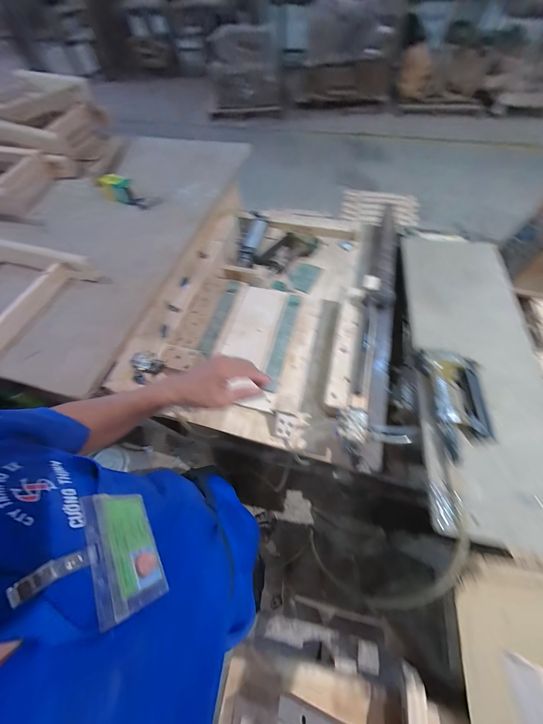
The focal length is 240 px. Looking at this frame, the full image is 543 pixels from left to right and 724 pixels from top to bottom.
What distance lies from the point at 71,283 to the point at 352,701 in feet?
3.917

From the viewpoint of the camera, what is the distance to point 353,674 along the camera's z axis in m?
0.482

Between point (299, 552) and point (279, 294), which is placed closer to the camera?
point (279, 294)

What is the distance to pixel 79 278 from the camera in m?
0.766

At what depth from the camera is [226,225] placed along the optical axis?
92.1 centimetres

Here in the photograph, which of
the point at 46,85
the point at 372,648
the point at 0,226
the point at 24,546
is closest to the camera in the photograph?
the point at 24,546

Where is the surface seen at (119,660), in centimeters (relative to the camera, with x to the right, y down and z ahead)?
(-11.2, 21.9, 18.0)

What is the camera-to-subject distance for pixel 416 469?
598mm

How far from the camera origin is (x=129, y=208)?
1.017 m

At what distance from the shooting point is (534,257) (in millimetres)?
1435

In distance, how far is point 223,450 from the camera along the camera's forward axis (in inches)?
47.78

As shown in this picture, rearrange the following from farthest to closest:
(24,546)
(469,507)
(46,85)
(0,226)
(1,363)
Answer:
(46,85)
(0,226)
(1,363)
(469,507)
(24,546)

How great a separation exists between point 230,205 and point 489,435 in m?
1.183

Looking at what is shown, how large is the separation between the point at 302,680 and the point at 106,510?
0.548 meters

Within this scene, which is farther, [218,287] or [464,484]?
[218,287]

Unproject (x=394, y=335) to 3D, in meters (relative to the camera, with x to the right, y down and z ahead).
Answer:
(0.348, -0.075, 0.689)

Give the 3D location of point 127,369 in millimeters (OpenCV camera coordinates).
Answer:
(-392, 19, 663)

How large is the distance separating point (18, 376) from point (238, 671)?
815 mm

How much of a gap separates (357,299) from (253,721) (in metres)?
0.929

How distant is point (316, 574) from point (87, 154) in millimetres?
2267

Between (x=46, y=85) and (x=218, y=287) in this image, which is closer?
(x=218, y=287)

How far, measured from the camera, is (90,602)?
7.12 inches

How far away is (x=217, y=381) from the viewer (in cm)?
39.0
